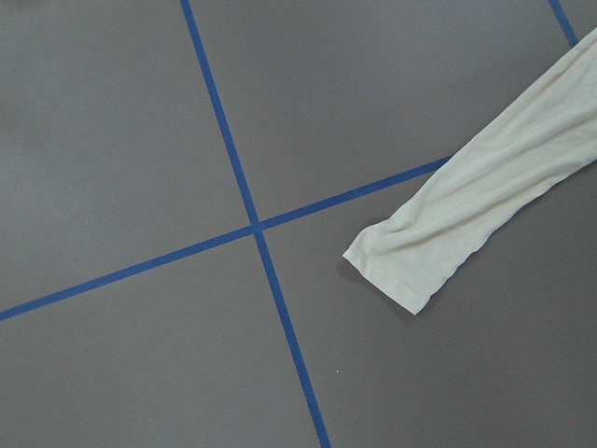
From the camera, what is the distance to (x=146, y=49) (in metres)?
0.527

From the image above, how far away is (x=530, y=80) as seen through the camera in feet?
1.567

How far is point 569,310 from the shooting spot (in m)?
0.440

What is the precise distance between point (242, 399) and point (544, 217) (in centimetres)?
37.0

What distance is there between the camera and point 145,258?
1.605 feet

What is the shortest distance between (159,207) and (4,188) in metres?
0.197

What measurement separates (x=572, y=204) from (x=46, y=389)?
23.70 inches

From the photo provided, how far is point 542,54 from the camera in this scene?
48.1 cm

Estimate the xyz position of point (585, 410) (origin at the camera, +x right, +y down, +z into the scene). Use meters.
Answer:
(0.283, 0.181, 0.425)

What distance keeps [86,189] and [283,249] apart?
24.4cm

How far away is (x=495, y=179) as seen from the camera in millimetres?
462

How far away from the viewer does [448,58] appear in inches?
19.28

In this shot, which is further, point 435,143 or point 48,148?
point 48,148

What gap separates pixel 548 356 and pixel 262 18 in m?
0.488

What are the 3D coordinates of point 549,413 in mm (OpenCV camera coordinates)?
(249, 185, 428)

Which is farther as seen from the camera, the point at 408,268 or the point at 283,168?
the point at 283,168

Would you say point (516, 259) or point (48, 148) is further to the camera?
point (48, 148)

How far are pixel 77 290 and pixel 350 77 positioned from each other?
393 millimetres

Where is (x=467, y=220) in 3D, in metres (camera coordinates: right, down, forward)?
(0.178, -0.006, 0.458)

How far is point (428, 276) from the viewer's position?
453 mm

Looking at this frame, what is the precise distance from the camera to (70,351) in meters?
0.481
